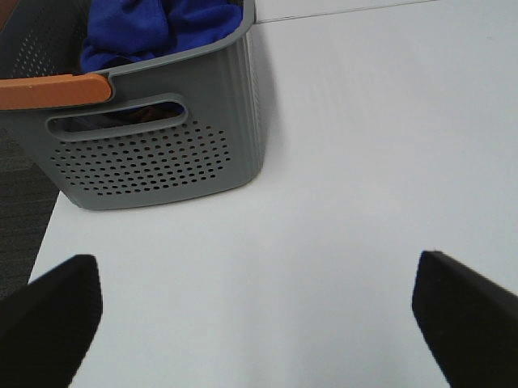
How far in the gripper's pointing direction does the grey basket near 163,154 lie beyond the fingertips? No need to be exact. Close to 27 cm.
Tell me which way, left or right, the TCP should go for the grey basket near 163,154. Left for the grey basket near 163,154.
